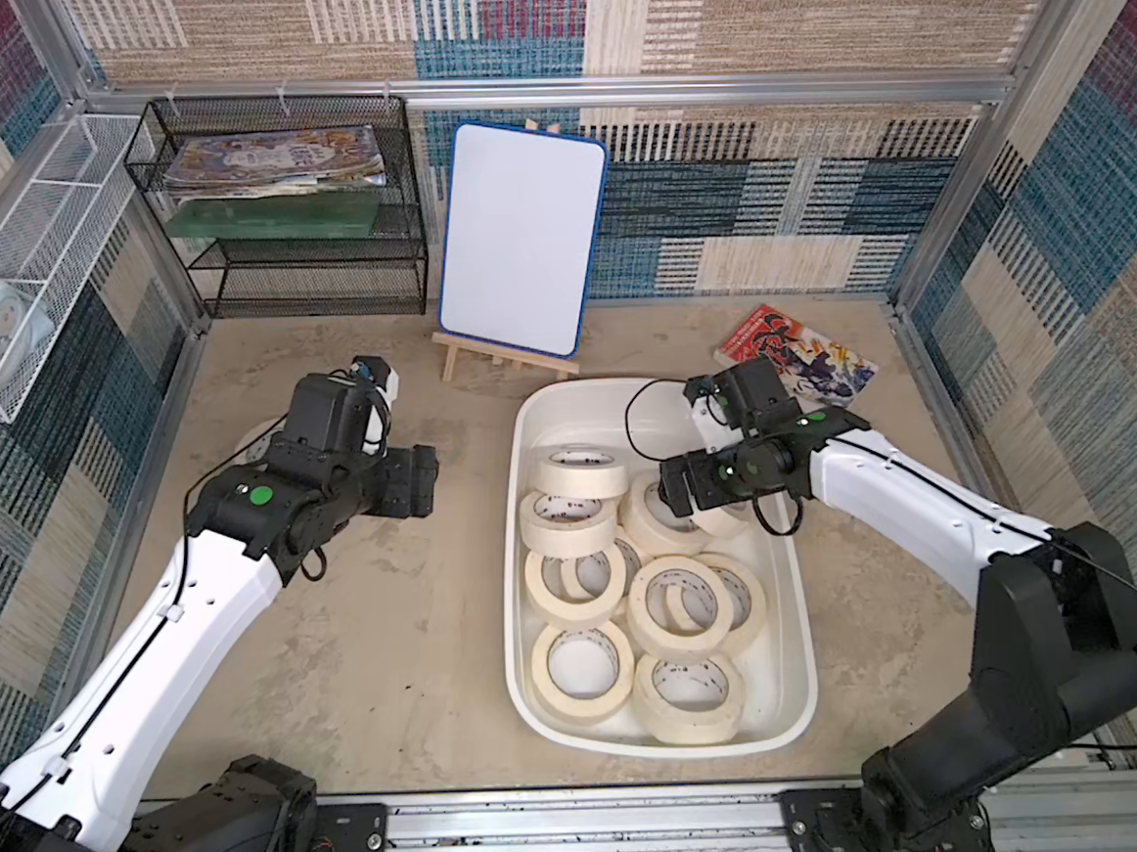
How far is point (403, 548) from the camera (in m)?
0.96
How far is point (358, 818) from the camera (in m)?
0.76
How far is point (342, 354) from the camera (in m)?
1.18
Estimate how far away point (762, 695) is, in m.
0.84
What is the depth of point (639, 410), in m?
0.82
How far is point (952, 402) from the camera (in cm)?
115.7
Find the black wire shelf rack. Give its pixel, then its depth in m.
(276, 207), 1.021 m
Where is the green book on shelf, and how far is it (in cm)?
(352, 214), 102.0 cm
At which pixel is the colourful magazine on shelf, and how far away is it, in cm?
(254, 159), 87.0 cm
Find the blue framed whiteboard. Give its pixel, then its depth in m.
(529, 205), 0.970 m
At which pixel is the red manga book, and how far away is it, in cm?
(823, 373), 112.1 cm
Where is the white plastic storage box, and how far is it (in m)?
(631, 625), 0.838 m
